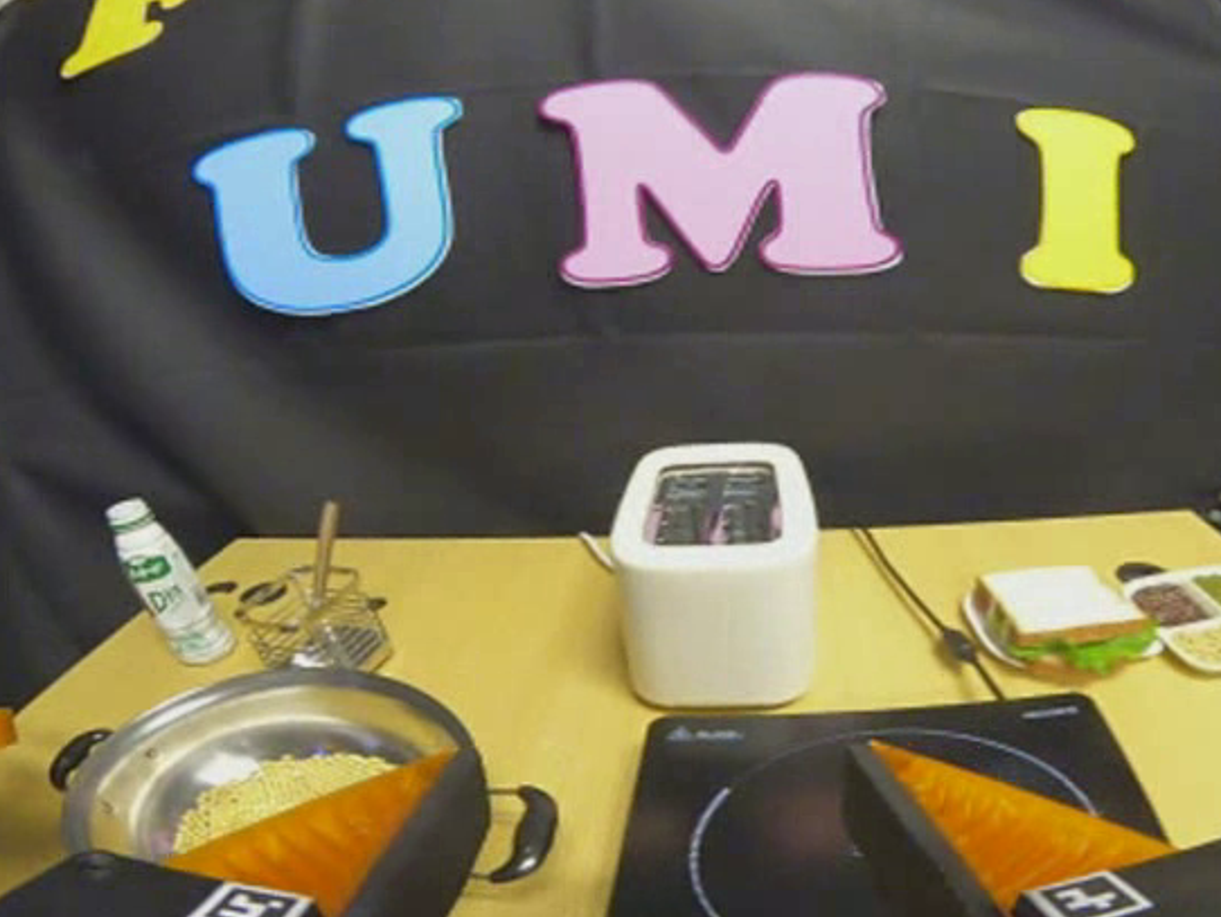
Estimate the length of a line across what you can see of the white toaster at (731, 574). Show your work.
Actual size ≈ 11.4 cm
Endpoints: (618, 574), (814, 574)
Apparent size = 814 - 618 = 196 px
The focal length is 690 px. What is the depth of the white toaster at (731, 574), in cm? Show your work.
Distance from the camera = focal length · actual size / apparent size = 690 · 11.4 / 196 = 40.1 cm
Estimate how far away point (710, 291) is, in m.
0.683
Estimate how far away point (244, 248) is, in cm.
64.4
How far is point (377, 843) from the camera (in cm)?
9.9
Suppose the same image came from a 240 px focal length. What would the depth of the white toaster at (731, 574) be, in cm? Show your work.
Distance from the camera = focal length · actual size / apparent size = 240 · 11.4 / 196 = 14.0 cm
